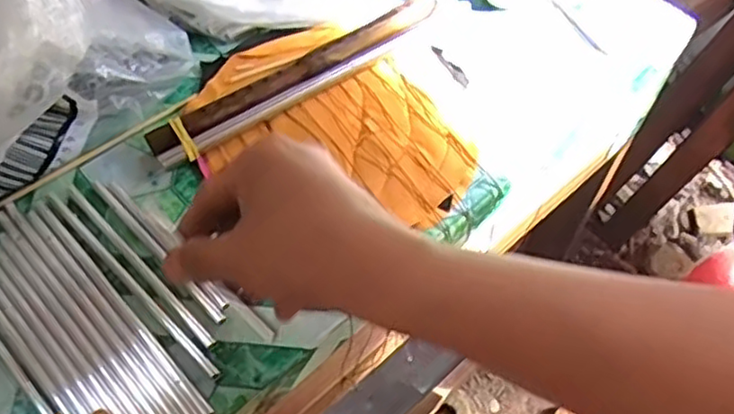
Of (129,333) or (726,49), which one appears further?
(726,49)

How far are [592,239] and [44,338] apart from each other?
34.52 inches

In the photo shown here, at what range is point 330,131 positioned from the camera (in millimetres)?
442

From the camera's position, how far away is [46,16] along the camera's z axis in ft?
1.220

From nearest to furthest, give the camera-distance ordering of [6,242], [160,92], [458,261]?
[458,261] < [6,242] < [160,92]

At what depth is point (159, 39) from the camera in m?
0.455

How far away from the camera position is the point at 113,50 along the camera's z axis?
445mm

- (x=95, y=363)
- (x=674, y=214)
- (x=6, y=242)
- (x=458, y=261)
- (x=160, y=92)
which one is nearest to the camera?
(x=458, y=261)

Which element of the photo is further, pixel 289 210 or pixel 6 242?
pixel 6 242

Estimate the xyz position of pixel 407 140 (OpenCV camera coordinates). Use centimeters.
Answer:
(2.6, -4.2, 43.9)

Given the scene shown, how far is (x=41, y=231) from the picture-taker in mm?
408

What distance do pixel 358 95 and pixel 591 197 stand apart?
312 mm

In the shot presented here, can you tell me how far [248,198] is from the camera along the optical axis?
0.295 meters

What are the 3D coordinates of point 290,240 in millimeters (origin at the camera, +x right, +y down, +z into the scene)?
(-31, 14, 280)

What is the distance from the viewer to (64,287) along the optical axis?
1.280 feet

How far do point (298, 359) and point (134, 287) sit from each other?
0.333ft

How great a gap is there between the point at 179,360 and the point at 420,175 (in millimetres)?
176

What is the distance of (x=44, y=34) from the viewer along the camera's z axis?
368mm

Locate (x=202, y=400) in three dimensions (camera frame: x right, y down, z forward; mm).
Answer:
(-85, 100, 358)

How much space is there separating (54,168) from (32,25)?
101 mm

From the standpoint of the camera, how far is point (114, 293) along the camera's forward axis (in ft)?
1.273

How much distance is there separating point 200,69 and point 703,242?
2.935 ft

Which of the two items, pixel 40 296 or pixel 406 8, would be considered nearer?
pixel 40 296
